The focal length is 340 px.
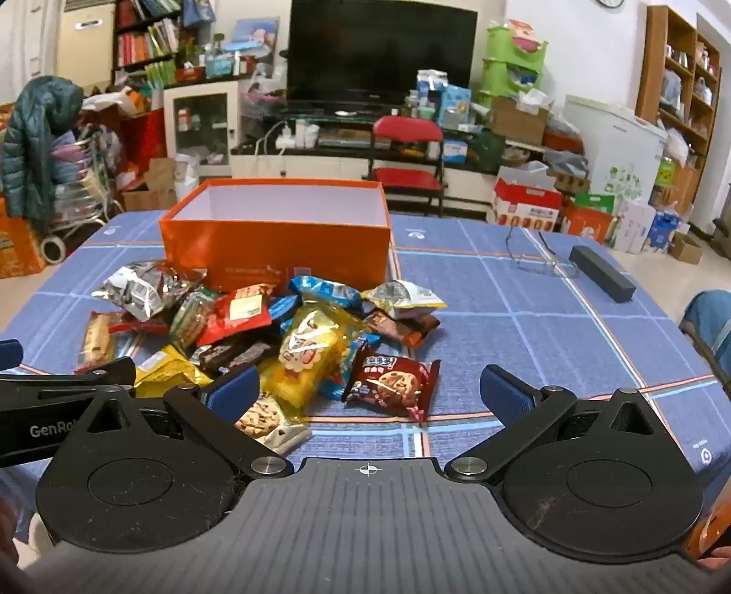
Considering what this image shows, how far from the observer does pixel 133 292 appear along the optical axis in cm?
29.5

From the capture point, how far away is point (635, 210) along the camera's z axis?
1593mm

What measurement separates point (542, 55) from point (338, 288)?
6.826 feet

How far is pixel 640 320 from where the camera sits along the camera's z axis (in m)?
0.457

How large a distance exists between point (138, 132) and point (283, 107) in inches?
33.28

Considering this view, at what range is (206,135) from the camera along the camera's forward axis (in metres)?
1.652

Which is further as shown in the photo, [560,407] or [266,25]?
[266,25]

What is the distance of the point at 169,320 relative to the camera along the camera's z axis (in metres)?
0.332

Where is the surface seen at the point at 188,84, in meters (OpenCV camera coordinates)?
(-1.012, -1.111, 1.424)

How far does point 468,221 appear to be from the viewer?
0.692m

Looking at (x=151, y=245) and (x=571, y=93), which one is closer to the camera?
(x=151, y=245)

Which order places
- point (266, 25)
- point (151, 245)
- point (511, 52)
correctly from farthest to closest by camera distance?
point (266, 25) → point (511, 52) → point (151, 245)

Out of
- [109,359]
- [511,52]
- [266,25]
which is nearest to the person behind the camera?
[109,359]

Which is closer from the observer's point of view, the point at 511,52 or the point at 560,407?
the point at 560,407

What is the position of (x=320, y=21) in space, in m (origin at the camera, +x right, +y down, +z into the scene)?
(-0.288, -1.452, 1.431)

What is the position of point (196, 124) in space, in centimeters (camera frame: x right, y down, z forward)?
(-102.0, -93.9, 160.7)

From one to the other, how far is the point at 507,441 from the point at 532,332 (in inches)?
15.49

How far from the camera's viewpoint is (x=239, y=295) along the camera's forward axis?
0.359 meters

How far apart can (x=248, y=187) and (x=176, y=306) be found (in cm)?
24.8

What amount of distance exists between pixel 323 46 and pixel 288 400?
1900mm

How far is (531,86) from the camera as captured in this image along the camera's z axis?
159.5cm

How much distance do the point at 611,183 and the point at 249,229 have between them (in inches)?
80.80

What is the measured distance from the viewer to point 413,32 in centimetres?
145.7
